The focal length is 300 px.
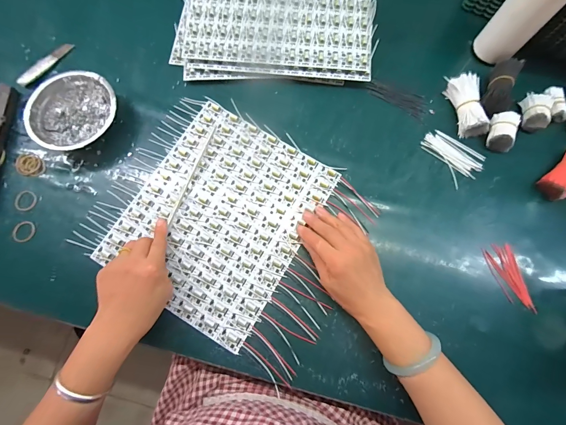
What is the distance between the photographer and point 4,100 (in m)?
0.466

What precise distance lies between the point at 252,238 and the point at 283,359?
0.162 m

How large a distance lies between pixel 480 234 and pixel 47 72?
2.390ft

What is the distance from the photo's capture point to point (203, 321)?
0.393 metres

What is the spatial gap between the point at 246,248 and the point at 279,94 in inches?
9.97

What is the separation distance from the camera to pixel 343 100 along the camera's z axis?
48.7cm

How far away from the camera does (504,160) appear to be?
454mm

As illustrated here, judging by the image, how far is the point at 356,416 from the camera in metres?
0.416

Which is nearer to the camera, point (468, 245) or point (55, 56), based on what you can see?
point (468, 245)

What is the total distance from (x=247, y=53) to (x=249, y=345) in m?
0.433

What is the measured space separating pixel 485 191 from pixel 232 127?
396 millimetres

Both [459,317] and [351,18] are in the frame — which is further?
[351,18]

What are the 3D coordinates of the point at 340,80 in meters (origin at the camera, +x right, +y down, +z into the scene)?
(0.095, -0.216, 0.487)

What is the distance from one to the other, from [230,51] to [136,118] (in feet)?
0.602

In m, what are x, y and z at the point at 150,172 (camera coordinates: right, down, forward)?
(-0.201, -0.060, 0.448)

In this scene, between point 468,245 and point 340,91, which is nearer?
point 468,245

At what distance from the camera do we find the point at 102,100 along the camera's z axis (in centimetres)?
46.4

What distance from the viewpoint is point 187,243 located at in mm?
420

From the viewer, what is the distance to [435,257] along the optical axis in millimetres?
422

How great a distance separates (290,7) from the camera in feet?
1.597

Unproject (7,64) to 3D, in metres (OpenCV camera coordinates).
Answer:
(-0.463, -0.248, 0.498)
